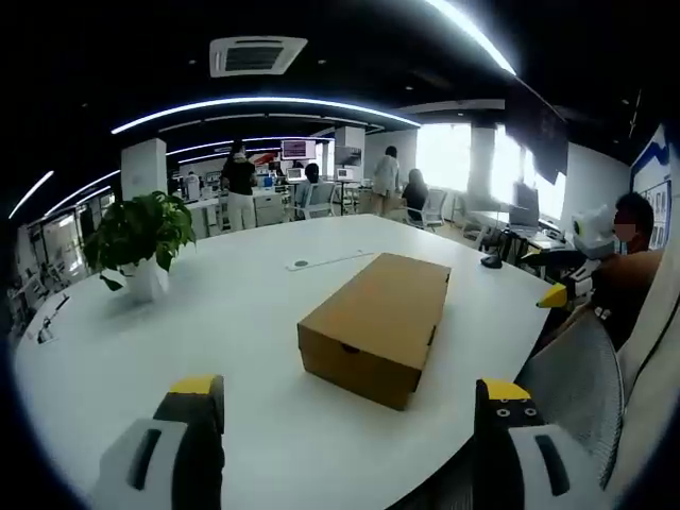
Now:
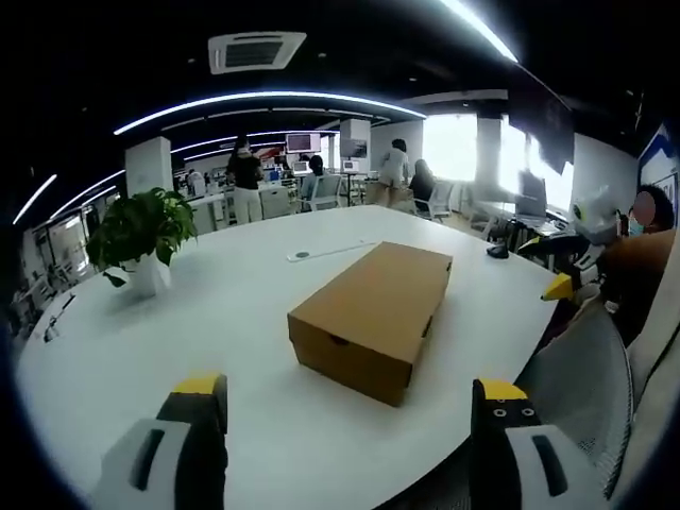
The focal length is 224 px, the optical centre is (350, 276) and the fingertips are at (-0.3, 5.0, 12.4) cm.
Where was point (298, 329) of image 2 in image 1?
[307, 338]
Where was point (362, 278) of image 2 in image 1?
[366, 289]
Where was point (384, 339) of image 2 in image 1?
[393, 348]
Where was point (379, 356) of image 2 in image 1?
[389, 363]
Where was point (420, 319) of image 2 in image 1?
[424, 328]
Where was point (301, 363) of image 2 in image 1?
[307, 370]
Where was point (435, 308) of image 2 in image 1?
[437, 318]
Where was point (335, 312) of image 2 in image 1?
[343, 322]
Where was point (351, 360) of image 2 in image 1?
[358, 367]
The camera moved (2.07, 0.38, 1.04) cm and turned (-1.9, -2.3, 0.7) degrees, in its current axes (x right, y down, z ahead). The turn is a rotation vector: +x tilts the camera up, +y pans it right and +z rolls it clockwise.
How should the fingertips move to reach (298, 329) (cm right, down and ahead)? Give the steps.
Same point in image 1: (307, 338)
Lens distortion: small
Corrected for the turn = (307, 338) rotated by (1.9, 2.3, -0.7) degrees = (317, 330)
Parallax in x = 317 - 298 = 19 px
Pixels from centre = 317 - 350 = -33 px
Depth = (focal length · move right - pixels from centre · move ahead) / parallax = (224 · 2.07 - (-33) · 1.04) / 19 = (463.68 - (-34.32)) / 19 = 498 / 19 = 26.2 cm
Right of the camera ≈ -6.4 cm
Down from the camera ≈ 6.5 cm
Offset = (right, down, depth) - fingertips = (-6.4, 6.5, 26.2) - (-0.3, 5.0, 12.4) = (-6.1, 1.5, 13.8) cm
Between the fingers? no
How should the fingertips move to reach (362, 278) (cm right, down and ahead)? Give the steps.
Same point in image 1: (366, 289)
Lens distortion: small
Corrected for the turn = (366, 289) rotated by (1.9, 2.3, -0.7) degrees = (375, 281)
Parallax in x = 375 - 362 = 13 px
Pixels from centre = 375 - 350 = 25 px
Depth = (focal length · move right - pixels from centre · move ahead) / parallax = (224 · 2.07 - 25 · 1.04) / 13 = (463.68 - 26) / 13 = 437.68 / 13 = 33.7 cm
Right of the camera = (x - centre x) · depth / focal length = (362 - 350) · 33.7 / 224 = 1.8 cm
Down from the camera = (y - centre y) · depth / focal length = (278 - 276) · 33.7 / 224 = 0.3 cm
Offset = (right, down, depth) - fingertips = (1.8, 0.3, 33.7) - (-0.3, 5.0, 12.4) = (2.1, -4.7, 21.3) cm
Between the fingers? no
